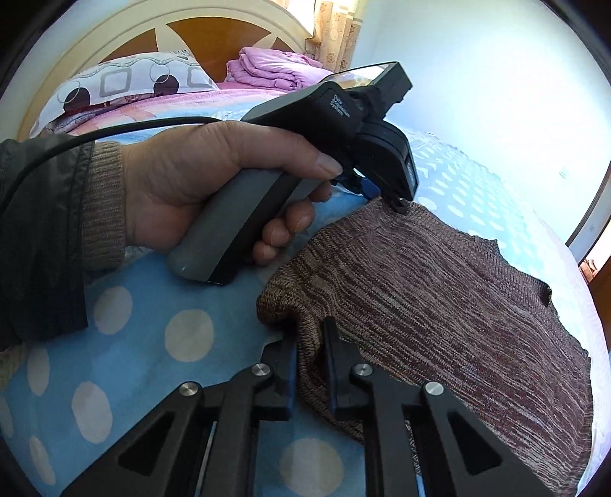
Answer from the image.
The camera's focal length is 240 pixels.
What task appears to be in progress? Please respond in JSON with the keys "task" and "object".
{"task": "handling a garment on a bed", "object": "dark knitted garment"}

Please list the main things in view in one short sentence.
In view are a hand, a black and grey handheld device, a dark knitted garment, black gripper jaws, polka-dot bedding, a pillow, a folded pinkish-purple cloth, a headboard and a curtain.

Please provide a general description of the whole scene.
The photo shows a bedroom in which a dark, brownish knitted garment lies on a bed with polka-dot bedding. A hand in a dark sleeve holds a black and grey handheld device near the garment, while black gripper jaws extend in from the bottom of the view. A pillow, a folded pinkish-purple cloth and a curved headboard are visible in the background.

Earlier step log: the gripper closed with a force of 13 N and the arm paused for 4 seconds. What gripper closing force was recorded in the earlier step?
13 N

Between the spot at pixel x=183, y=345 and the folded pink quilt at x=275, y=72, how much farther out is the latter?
It's 24.2 inches farther away.

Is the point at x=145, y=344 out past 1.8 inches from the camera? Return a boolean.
true

